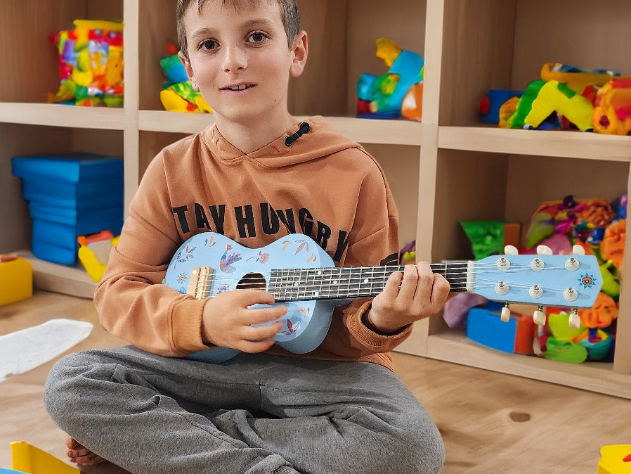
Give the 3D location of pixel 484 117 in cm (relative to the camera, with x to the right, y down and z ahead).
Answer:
(33, -23, 206)

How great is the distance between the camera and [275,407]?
135 centimetres

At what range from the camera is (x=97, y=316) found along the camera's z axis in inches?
85.4

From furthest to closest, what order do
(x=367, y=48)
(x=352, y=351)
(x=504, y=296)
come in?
(x=367, y=48), (x=352, y=351), (x=504, y=296)

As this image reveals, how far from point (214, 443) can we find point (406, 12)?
128 centimetres

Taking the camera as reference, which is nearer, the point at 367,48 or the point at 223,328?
the point at 223,328

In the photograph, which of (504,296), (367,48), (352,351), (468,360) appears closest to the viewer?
(504,296)

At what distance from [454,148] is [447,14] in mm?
241

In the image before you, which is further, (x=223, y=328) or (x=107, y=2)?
(x=107, y=2)

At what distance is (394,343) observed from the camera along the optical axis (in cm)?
129

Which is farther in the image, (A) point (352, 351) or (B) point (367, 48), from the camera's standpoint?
(B) point (367, 48)

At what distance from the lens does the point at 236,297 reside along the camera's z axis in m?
1.23

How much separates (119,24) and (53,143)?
1.47 ft

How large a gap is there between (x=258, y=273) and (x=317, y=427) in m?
0.21

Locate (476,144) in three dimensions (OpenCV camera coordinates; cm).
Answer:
(29, -16, 188)

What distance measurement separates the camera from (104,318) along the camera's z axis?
4.52 feet

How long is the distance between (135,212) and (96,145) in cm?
135

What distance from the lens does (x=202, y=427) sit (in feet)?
4.12

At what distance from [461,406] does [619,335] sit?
12.5 inches

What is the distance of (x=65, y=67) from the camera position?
2478 millimetres

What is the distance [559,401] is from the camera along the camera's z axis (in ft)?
5.70

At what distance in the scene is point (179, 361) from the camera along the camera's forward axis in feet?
4.51

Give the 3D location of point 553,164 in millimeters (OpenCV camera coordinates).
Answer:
(477, -145, 2113)
